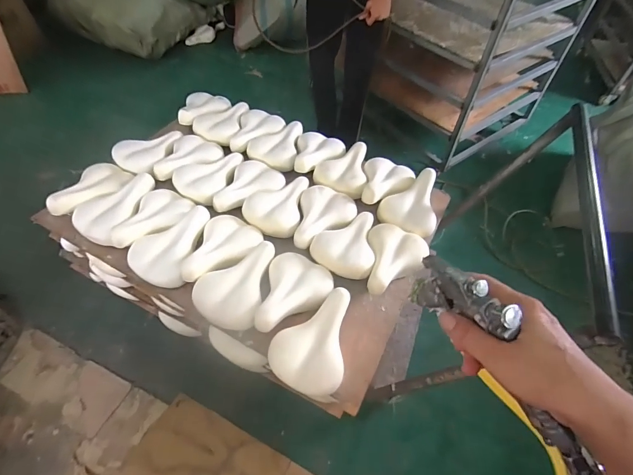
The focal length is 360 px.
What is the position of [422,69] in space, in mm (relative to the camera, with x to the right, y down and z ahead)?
(506, -805, 1717)

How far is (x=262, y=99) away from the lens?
94.68 inches

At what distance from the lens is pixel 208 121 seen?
128.6 cm

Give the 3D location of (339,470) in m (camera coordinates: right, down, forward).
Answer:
(0.070, 0.715, 1.099)

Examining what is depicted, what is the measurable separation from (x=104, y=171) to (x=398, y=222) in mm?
921

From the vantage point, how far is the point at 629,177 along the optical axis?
1.400 meters

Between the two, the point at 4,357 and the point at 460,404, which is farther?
the point at 4,357

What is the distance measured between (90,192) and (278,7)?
6.685 feet

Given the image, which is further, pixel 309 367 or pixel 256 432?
pixel 256 432

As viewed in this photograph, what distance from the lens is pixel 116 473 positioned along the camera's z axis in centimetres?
106.1

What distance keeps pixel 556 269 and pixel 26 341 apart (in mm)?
2020

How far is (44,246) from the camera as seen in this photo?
6.497 feet

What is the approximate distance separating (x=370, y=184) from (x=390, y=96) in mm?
908

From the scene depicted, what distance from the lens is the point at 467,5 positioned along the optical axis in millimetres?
1621

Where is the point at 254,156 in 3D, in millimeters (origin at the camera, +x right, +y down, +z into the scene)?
(-210, -275, 1214)

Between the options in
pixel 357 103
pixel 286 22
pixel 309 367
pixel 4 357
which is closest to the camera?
pixel 309 367

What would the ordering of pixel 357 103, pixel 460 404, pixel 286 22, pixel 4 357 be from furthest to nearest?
pixel 286 22 → pixel 357 103 → pixel 4 357 → pixel 460 404

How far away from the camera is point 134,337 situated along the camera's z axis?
1.288 metres

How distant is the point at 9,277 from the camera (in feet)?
6.115

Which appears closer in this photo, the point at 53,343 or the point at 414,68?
the point at 53,343

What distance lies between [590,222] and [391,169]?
24.62 inches

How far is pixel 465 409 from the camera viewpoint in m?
1.058

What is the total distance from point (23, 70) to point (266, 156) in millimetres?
1939
